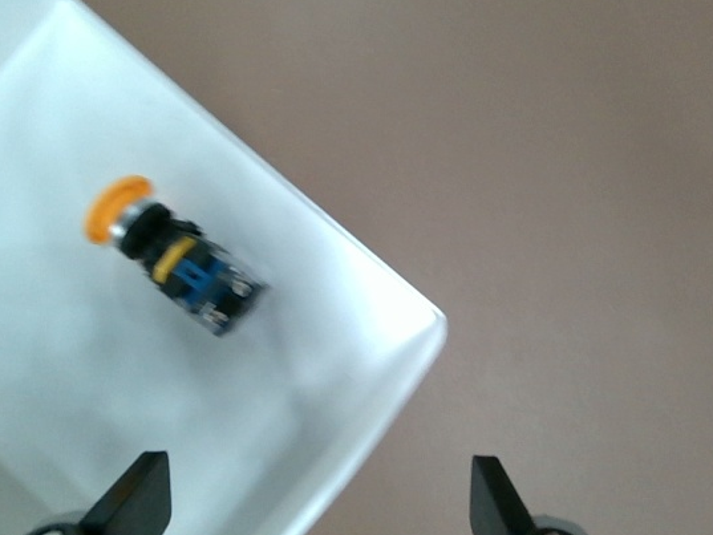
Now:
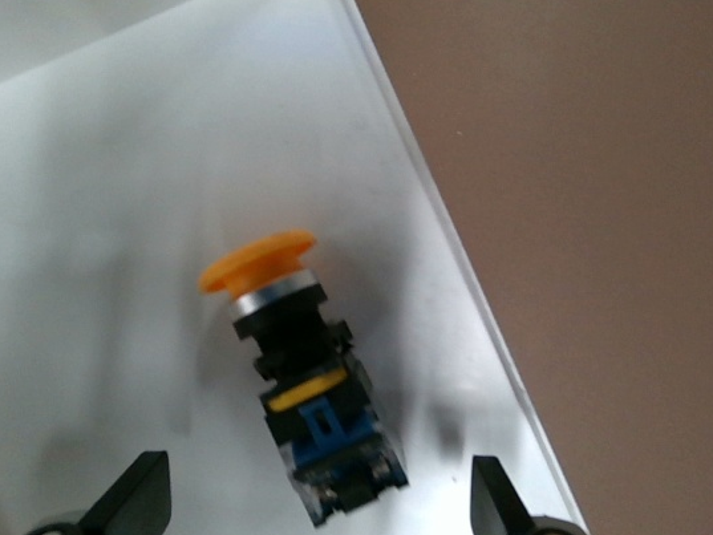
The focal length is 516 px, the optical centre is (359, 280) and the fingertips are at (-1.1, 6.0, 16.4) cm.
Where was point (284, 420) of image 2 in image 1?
[169, 283]
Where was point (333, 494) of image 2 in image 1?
[223, 315]
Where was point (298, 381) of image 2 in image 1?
[162, 256]
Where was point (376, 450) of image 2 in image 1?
[230, 275]
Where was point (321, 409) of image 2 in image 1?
[188, 267]
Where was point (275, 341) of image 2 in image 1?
[143, 244]
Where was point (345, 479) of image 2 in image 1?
[222, 301]
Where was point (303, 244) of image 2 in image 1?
[139, 184]
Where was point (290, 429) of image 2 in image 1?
[174, 287]
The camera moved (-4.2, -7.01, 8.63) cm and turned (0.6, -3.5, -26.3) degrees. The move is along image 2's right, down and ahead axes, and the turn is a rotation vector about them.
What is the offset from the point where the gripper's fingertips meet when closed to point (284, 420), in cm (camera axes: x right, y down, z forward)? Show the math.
Match in image 1: (169, 283)
Lens distortion: small
With the camera's turn undone = (169, 283) rotated by (-0.6, 3.5, 26.3) degrees = (220, 212)
Disparity in y = 212 - 420 = -208 px
Pixels from centre = 212 - 280 = -68 px
Depth = (focal length * move down - pixels from centre * move ahead) / disparity = (516 * (-7.01) - (-68) * 8.63) / (-208) = (-3617.16 - (-586.84)) / (-208) = -3030.32 / (-208) = 14.6 cm
Right of the camera = (x - centre x) * depth / focal length = (284 - 359) * 14.6 / 516 = -2.1 cm
Down from the camera = (y - centre y) * depth / focal length = (420 - 280) * 14.6 / 516 = 4.0 cm
Offset = (right, down, depth) - fingertips = (-2.1, 4.0, 14.6) - (-1.1, 6.0, 16.4) = (-1.0, -2.0, -1.8) cm
If I closed now, would that point be between the fingertips? no
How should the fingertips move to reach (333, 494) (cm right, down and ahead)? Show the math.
Match in image 1: (223, 315)
Lens distortion: small
With the camera's turn undone = (223, 315) rotated by (-0.6, 3.5, 26.3) degrees = (253, 264)
Disparity in y = 264 - 494 = -230 px
Pixels from centre = 264 - 280 = -16 px
Depth = (focal length * move down - pixels from centre * move ahead) / disparity = (516 * (-7.01) - (-16) * 8.63) / (-230) = (-3617.16 - (-138.08)) / (-230) = -3479.08 / (-230) = 15.1 cm
Right of the camera = (x - centre x) * depth / focal length = (333 - 359) * 15.1 / 516 = -0.8 cm
Down from the camera = (y - centre y) * depth / focal length = (494 - 280) * 15.1 / 516 = 6.3 cm
Offset = (right, down, depth) - fingertips = (-0.8, 6.3, 15.1) - (-1.1, 6.0, 16.4) = (0.3, 0.3, -1.3) cm
If I closed now, would that point be between the fingertips? yes
